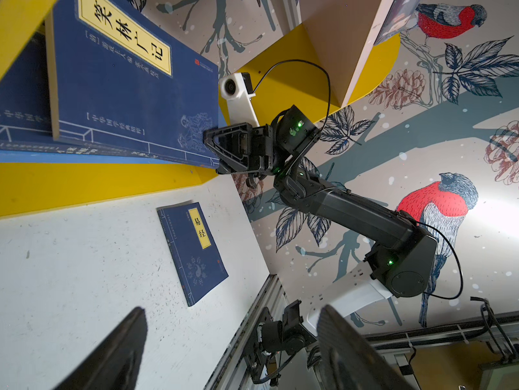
Prompt: The gripper tips — how far from the top navy book at (123, 84), in centimetres? Format: JSON
Response: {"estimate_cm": 17.7}

